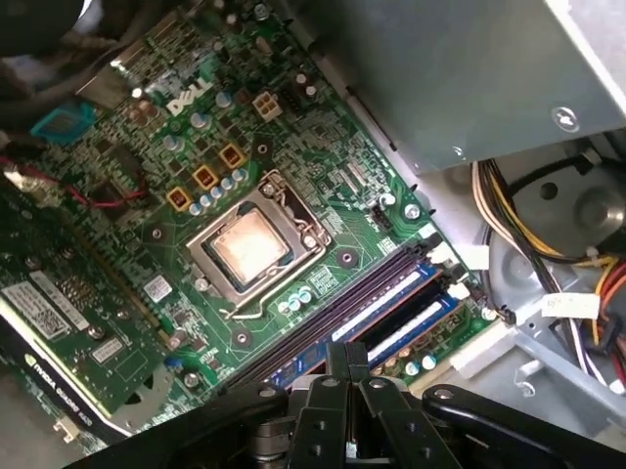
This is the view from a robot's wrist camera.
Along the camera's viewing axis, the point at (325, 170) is 20.9 cm out.
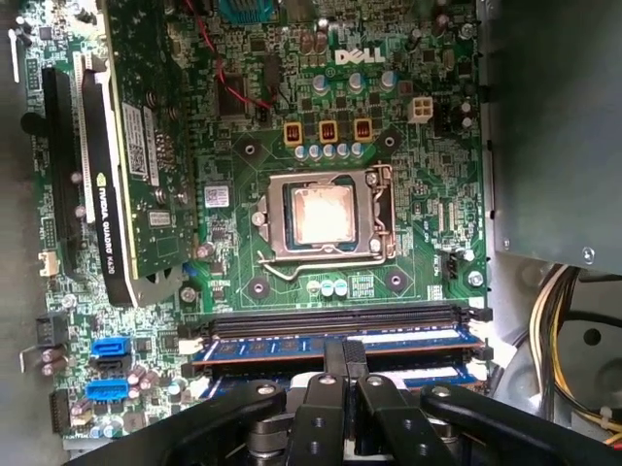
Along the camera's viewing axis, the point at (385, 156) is 20.6 cm out.
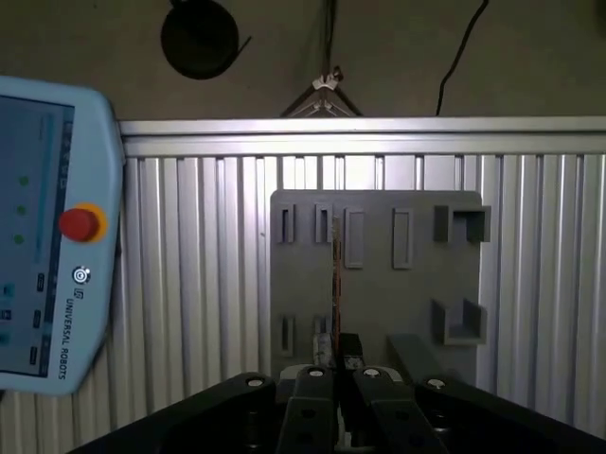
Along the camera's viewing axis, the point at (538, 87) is 116.8 cm out.
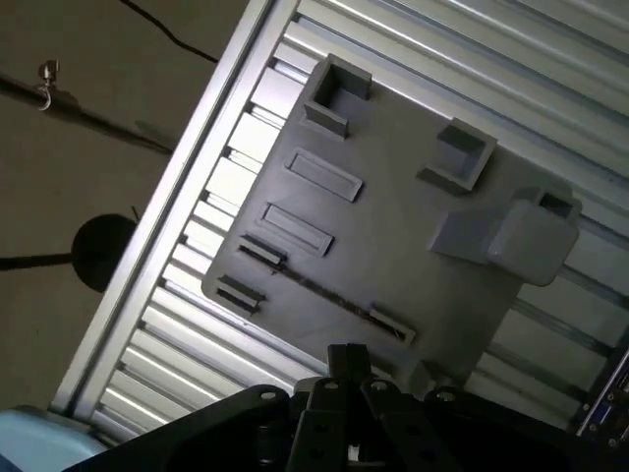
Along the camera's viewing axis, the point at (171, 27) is 112.8 cm out.
